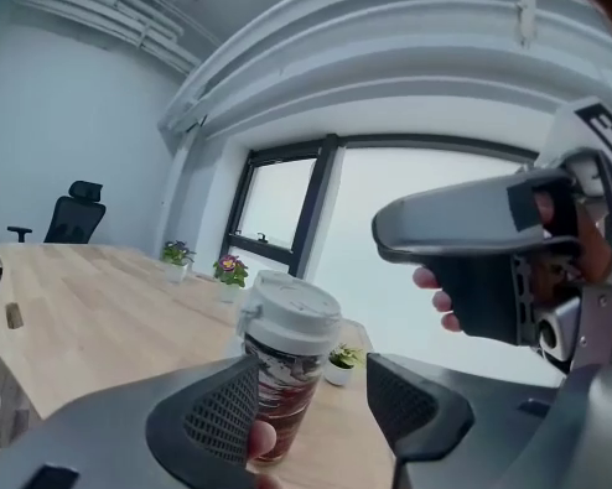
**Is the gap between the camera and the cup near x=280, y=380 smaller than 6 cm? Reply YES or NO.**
NO

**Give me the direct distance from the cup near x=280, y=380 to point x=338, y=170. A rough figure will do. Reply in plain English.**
Just about 131 cm.

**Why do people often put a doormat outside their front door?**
It lets people wipe dirt and water off their shoes before going inside.

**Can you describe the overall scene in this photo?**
A light wooden table stands in a bright room with pale walls, large windows and pipes running overhead. Small potted plants and a lidded container are on the table, with an office chair in the background. Gripper jaws fill the near edge, and another handheld device with a person's fingers around it is on the right.

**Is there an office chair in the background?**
Yes, there is.

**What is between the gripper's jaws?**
A cup with a white lid

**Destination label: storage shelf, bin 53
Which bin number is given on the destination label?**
The label gives bin number 53.

